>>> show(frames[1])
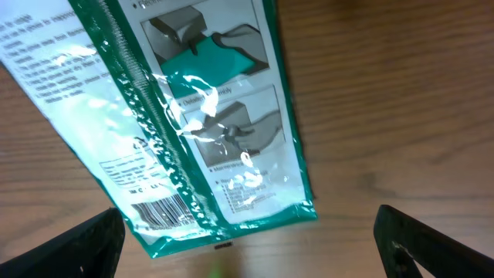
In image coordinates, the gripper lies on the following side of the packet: right.
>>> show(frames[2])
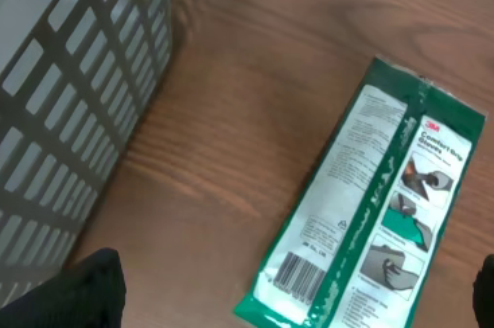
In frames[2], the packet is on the right.
